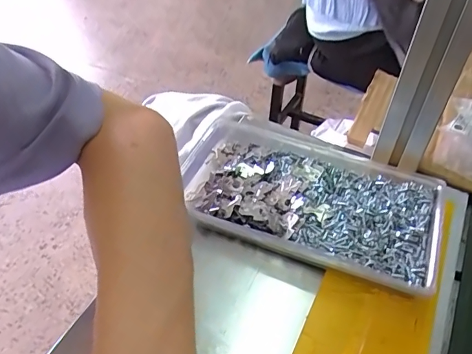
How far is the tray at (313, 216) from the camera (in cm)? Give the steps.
Edge pixels: (183, 163), (439, 253)
True size ≈ 23.1 cm
Size in the image = √((439 − 183)² + (253 − 163)²) = 271 px
Focal length ≈ 440 px
Depth = focal length × true size ÷ size in the image = 440 × 23.1 ÷ 271 = 37.5 cm
